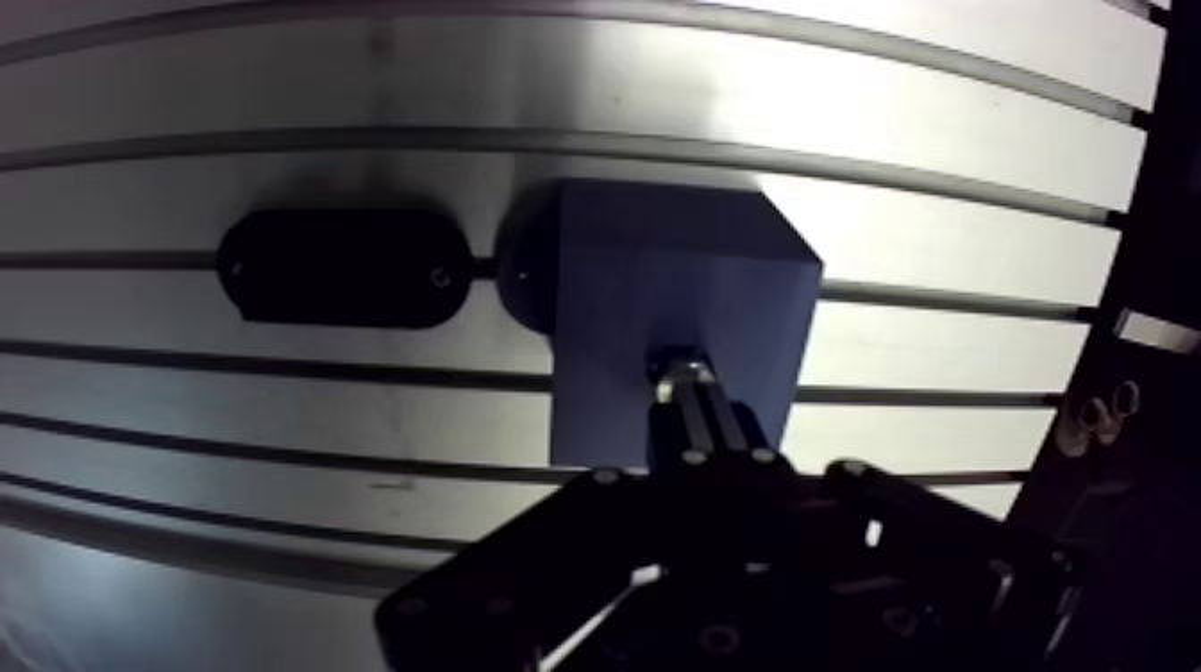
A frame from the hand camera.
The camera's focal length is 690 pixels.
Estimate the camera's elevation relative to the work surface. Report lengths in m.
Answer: 0.240 metres.
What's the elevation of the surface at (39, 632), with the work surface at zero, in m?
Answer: 0.016 metres.
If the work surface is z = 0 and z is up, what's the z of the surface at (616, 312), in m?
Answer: 0.069 metres.
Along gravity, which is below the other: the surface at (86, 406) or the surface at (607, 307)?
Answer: The surface at (86, 406).
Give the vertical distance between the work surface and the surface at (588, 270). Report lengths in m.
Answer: 0.069 metres.
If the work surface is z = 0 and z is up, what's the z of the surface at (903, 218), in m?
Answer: 0.000 metres.
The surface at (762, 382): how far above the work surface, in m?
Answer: 0.071 metres.
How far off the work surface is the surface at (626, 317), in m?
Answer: 0.069 metres.
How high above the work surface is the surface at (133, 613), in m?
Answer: 0.015 metres.
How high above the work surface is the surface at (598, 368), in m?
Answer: 0.070 metres.
